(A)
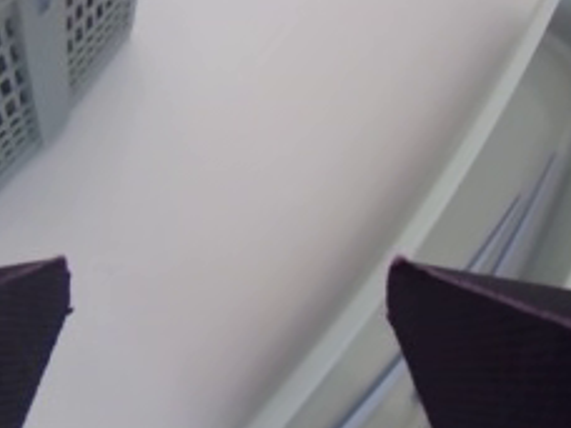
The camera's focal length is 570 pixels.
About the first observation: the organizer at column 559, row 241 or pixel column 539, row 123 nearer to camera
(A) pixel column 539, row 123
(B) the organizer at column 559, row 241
B
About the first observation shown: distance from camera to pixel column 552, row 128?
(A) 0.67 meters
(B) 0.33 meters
B
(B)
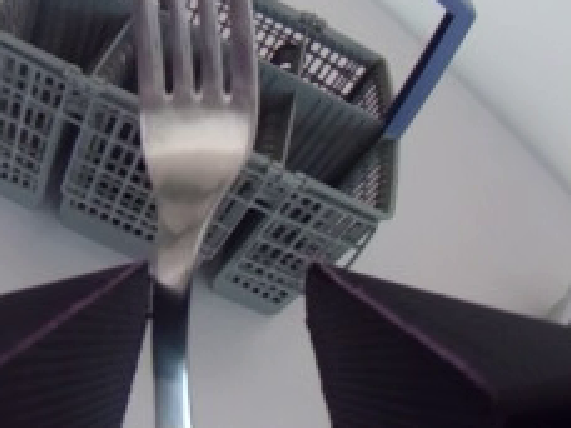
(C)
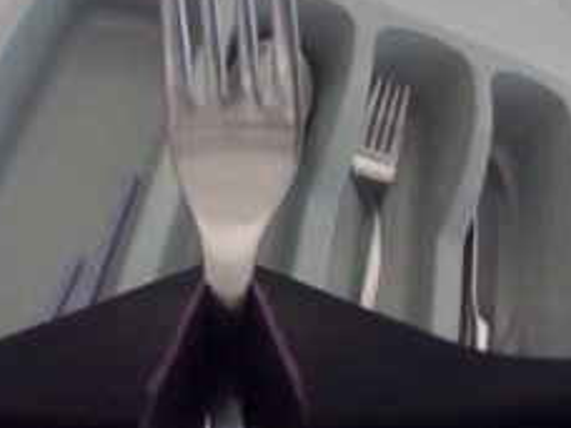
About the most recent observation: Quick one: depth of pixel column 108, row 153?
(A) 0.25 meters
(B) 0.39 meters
A
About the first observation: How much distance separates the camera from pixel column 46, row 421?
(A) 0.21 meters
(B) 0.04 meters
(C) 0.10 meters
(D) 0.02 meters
A
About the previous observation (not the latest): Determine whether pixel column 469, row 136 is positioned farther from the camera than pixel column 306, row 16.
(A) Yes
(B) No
A
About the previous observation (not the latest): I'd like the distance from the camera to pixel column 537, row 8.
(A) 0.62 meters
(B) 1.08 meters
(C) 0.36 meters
A
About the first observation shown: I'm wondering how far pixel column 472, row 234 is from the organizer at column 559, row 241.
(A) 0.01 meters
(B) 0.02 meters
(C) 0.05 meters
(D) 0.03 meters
C
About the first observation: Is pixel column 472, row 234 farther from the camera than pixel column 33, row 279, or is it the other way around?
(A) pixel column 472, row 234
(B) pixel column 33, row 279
A
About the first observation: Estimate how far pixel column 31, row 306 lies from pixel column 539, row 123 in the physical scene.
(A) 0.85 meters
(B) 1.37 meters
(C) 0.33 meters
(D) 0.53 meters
C
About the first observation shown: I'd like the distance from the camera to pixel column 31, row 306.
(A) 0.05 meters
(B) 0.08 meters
B
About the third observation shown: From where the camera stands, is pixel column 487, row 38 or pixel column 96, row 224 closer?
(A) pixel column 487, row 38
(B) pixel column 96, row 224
B
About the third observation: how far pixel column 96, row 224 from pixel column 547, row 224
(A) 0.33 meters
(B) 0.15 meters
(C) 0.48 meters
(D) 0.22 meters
D
